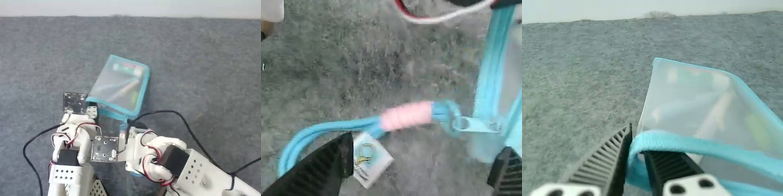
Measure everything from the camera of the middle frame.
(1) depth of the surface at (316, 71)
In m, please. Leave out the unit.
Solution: 0.212
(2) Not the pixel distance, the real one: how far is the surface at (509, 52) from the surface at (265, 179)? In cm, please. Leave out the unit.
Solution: 23.2
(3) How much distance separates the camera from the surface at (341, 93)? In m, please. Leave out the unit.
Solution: 0.217
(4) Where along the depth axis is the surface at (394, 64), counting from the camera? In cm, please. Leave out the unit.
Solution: 23.0
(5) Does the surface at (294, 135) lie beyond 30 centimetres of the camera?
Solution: No
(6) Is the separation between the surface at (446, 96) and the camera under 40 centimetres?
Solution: Yes
